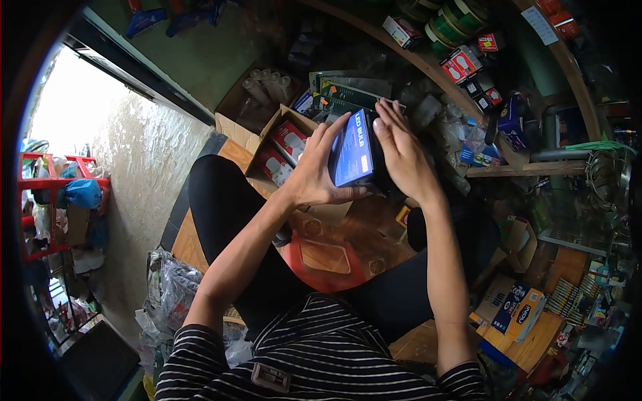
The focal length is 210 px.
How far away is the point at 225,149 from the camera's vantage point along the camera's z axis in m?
0.859

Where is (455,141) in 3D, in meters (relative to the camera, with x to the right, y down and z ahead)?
(0.538, -0.281, 0.746)

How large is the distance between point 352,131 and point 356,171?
6.2 centimetres

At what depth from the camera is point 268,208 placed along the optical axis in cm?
32.6

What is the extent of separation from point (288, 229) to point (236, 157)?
1.444ft

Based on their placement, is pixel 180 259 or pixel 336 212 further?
pixel 180 259

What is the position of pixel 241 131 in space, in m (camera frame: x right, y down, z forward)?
(-0.342, -0.278, 0.683)

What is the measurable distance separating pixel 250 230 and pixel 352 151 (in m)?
0.203

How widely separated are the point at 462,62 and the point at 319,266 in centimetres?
98.2

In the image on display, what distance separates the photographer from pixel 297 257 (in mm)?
635

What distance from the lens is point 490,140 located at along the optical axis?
0.430 meters

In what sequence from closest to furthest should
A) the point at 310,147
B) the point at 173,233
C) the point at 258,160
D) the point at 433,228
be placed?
the point at 433,228
the point at 310,147
the point at 258,160
the point at 173,233

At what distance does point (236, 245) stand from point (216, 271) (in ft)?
0.191

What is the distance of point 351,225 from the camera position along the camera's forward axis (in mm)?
997

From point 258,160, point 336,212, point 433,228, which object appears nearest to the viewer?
point 433,228

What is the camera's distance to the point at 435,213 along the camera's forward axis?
0.252m

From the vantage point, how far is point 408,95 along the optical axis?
2.287 feet

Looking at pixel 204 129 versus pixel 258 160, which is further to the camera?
pixel 204 129

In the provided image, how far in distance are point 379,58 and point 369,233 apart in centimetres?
77.1

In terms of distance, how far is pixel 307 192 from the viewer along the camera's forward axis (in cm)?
32.1

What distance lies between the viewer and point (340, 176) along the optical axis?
308 millimetres

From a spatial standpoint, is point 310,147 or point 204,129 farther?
point 204,129

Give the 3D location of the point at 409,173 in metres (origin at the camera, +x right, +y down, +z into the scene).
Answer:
(0.101, -0.042, 0.253)
